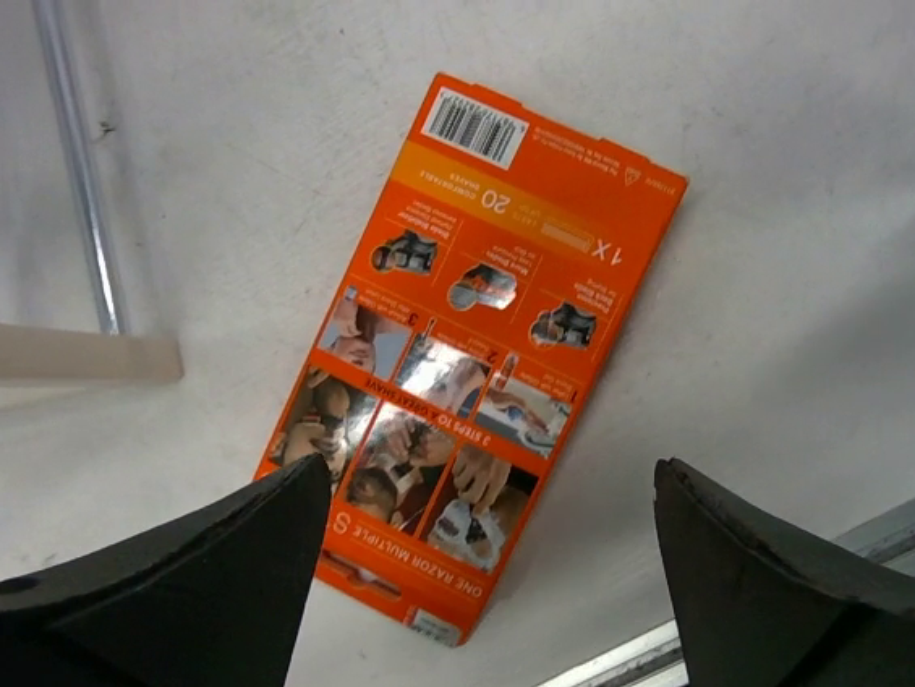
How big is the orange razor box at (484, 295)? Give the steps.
Real span ≈ 18.7 cm
Edge pixels: (346, 596), (563, 126)
Apparent span = sqrt((563 - 346)^2 + (596 - 126)^2) = 518 px
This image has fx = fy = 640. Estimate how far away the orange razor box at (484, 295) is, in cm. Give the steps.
Distance from the camera = focal length * real span / apparent span = 640 * 18.7 / 518 = 23.1 cm
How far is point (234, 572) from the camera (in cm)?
9.8
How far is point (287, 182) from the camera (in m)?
0.26
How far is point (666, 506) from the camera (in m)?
0.14
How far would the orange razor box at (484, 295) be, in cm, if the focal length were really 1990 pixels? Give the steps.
Distance from the camera = focal length * real span / apparent span = 1990 * 18.7 / 518 = 71.8 cm
